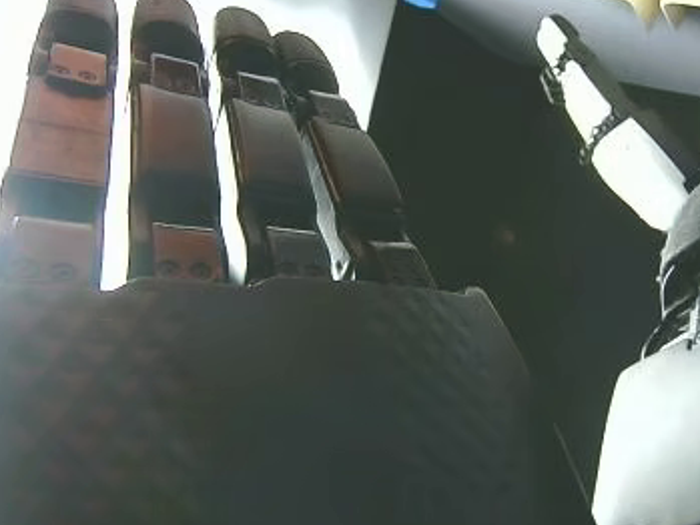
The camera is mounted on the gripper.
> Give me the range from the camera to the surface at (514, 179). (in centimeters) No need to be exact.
90 centimeters
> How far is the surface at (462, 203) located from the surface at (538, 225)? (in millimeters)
118 millimeters
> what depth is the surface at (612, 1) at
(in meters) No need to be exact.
0.53 meters
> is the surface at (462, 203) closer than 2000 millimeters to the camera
yes
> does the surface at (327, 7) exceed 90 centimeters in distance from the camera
no
